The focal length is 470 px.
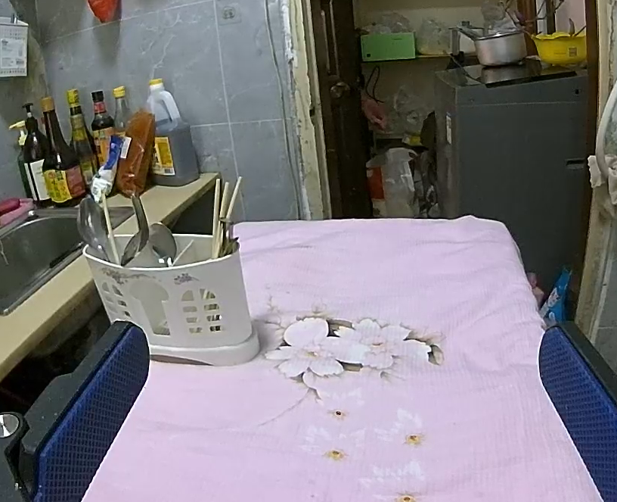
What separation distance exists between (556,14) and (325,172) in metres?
1.313

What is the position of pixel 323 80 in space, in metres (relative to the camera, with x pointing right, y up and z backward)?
(0.034, 0.422, -1.106)

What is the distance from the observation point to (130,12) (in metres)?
0.993

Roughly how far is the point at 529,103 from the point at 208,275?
3.834 feet

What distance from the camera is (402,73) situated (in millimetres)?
2103

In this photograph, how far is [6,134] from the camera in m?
1.025

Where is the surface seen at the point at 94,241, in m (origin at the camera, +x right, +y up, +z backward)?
(-0.246, 0.005, -0.496)

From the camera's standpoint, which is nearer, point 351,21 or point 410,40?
point 351,21

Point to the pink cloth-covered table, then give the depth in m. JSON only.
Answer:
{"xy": [352, 470], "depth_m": 0.348}

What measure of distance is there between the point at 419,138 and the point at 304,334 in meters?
1.756

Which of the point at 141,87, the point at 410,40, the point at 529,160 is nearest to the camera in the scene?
the point at 141,87

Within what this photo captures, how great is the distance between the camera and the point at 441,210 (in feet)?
6.091

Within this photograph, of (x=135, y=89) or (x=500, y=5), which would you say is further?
(x=500, y=5)

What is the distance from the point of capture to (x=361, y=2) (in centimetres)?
204.4

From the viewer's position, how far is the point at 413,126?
2.129 metres

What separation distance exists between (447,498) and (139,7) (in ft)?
3.798

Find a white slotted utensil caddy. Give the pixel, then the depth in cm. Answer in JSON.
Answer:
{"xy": [175, 304], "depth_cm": 46.8}

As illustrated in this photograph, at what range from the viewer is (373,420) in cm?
39.6

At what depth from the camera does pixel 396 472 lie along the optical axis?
340 mm
